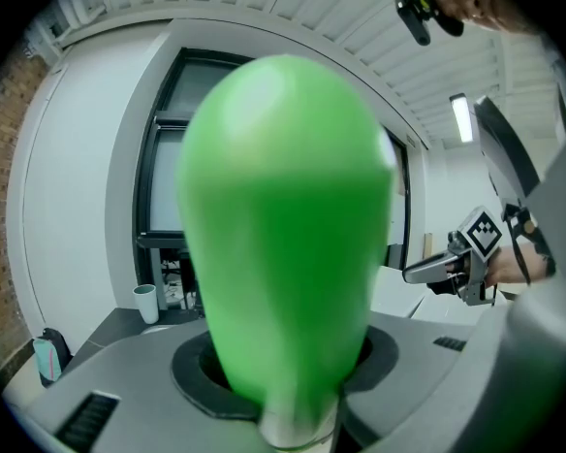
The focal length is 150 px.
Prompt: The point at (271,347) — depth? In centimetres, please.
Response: 5.0 centimetres.

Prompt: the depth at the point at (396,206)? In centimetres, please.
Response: 196.3 centimetres.

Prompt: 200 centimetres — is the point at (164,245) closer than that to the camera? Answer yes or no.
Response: Yes.

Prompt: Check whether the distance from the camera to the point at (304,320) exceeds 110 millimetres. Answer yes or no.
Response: No.

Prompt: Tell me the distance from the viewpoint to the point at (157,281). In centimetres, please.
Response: 90.2 centimetres.

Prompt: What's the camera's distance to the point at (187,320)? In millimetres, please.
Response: 407 millimetres.

